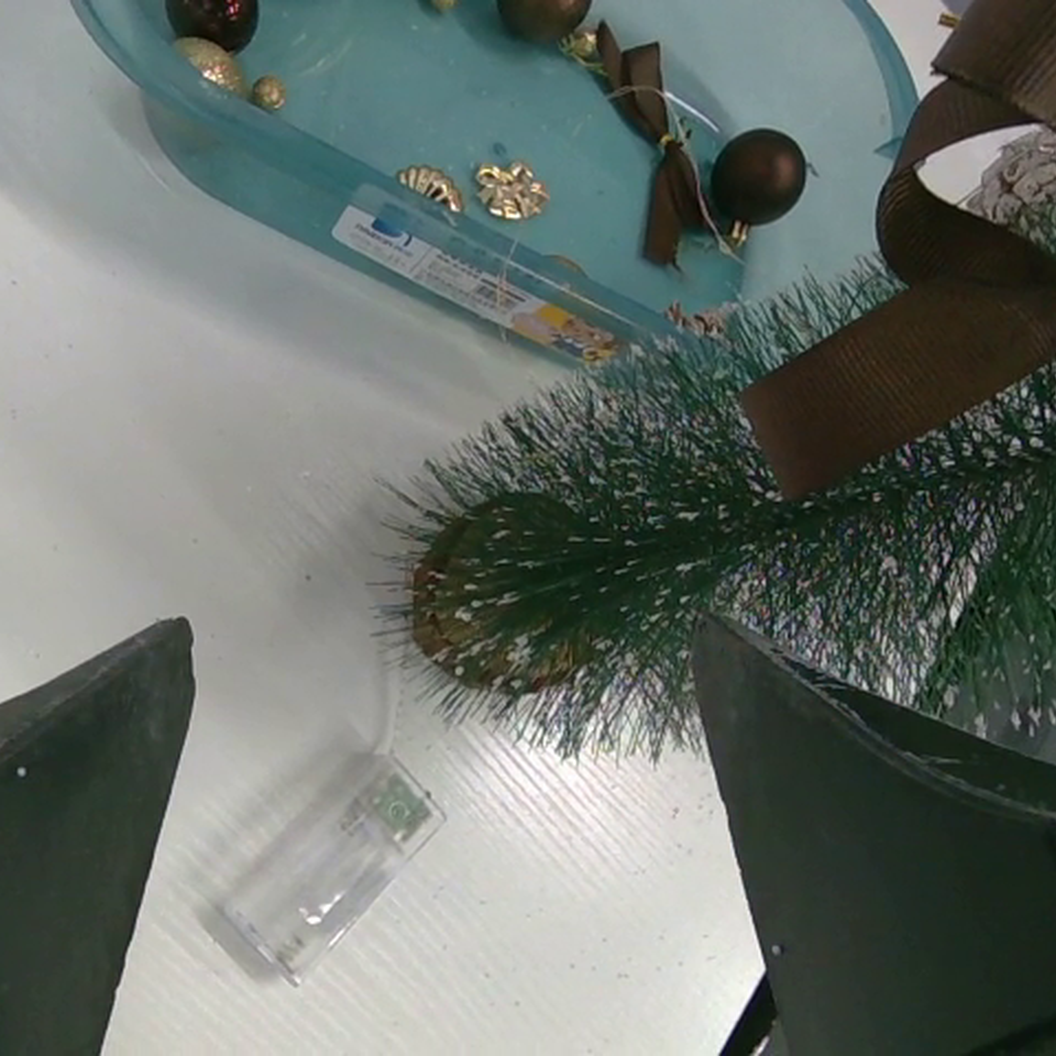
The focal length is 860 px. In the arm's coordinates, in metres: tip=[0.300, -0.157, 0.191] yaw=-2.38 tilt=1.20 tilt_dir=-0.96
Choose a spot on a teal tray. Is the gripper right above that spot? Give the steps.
Teal tray: pixel (397, 82)
Going straight down, the gripper lands at: (266, 715)
Gap right in the picture ~ 0.043 m
Gap up in the picture ~ 0.292 m
Picture right, in the arm's axes = (cos(yaw), sin(yaw)) = (cos(-2.38), sin(-2.38)) = (-0.724, -0.690)
Picture up, in the arm's axes = (-sin(yaw), cos(yaw)) = (0.690, -0.724)
Move = gap right * picture right + gap up * picture up = 0.043 * (-0.724, -0.690) + 0.292 * (0.690, -0.724) = (0.170, -0.241) m
Target = tip + move = (0.300, -0.157) + (0.170, -0.241) = (0.470, -0.398) m
Length of the move = sqrt(0.170**2 + (-0.241)**2) = 0.295 m
Lined up (within 0.02 m)? 0.295 >= 0.02, so no
